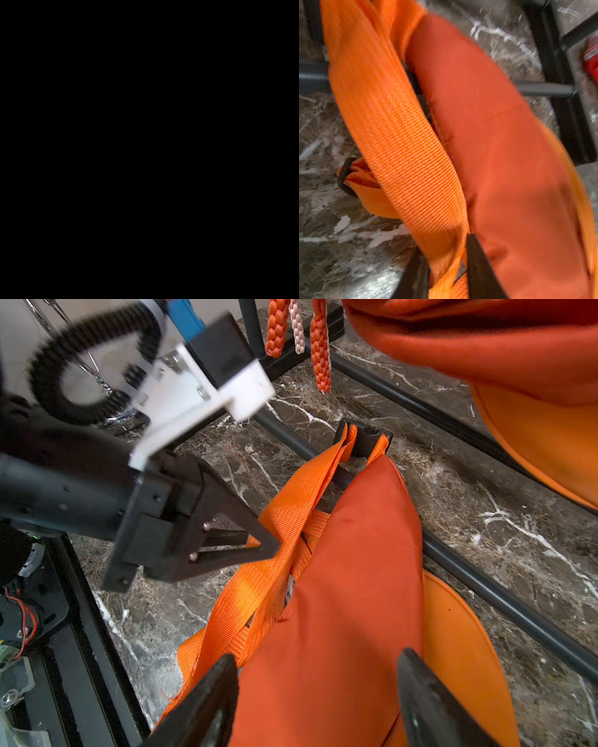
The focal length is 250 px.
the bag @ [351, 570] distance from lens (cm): 21.0
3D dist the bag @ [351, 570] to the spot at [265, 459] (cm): 20.1
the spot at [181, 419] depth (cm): 14.1
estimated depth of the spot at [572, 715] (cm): 18.9
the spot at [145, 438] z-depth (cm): 14.1
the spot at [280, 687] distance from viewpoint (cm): 18.4
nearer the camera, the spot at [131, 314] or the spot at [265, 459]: spot at [131, 314]
